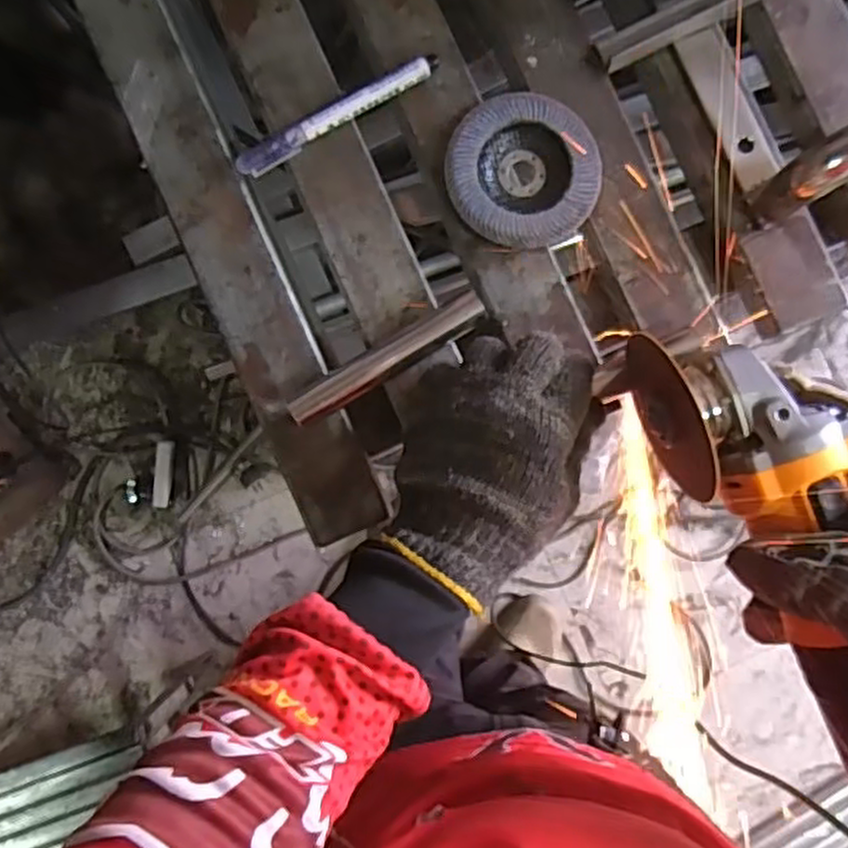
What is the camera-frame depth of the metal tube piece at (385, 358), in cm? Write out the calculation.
Edge pixels: (292, 418), (481, 301)
Actual size across the view: about 13.0 cm
Size in pixels = sqrt((481 - 292)^2 + (418 - 301)^2) = 222 px
Focal length: about 740 px
Distance from the camera = focal length * actual size / size in pixels = 740 * 13.0 / 222 = 43.3 cm
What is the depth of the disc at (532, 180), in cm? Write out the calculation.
Edge pixels: (443, 170), (602, 170)
Actual size across the view: about 9.5 cm
Size in pixels = 602 - 443 = 159 px
Distance from the camera = focal length * actual size / size in pixels = 740 * 9.5 / 159 = 44.2 cm
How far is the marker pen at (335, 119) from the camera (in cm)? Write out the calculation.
Edge pixels: (238, 171), (436, 58)
Actual size across the view: about 13.5 cm
Size in pixels = sqrt((436 - 238)^2 + (171 - 58)^2) = 228 px
Distance from the camera = focal length * actual size / size in pixels = 740 * 13.5 / 228 = 43.8 cm
